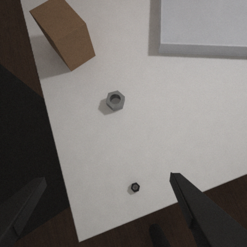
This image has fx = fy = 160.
estimated 3D distance, the nut near [113, 96] to the box near [64, 32] (cm):
15.9
the box near [64, 32] camera range (cm):
30.6
distance camera to the nut near [113, 96] (cm):
35.9
deeper of the surface at [183, 121] and the surface at [207, 15]:
surface at [207, 15]
depth to the surface at [207, 127] (cm):
34.2
depth of the surface at [204, 81] (cm):
37.2
